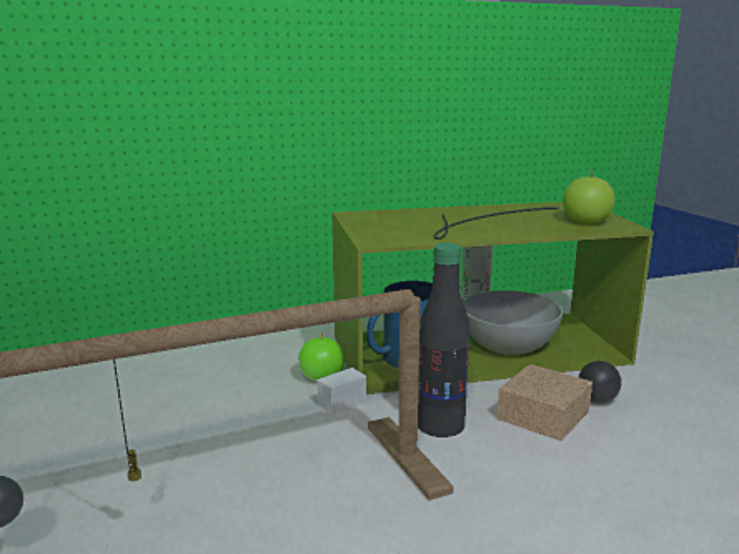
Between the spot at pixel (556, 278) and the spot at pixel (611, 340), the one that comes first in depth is the spot at pixel (611, 340).
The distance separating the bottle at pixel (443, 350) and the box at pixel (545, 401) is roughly 14.4 cm.
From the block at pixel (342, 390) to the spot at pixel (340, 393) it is 0.5 cm.
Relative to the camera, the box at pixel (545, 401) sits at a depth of 83.8 cm.
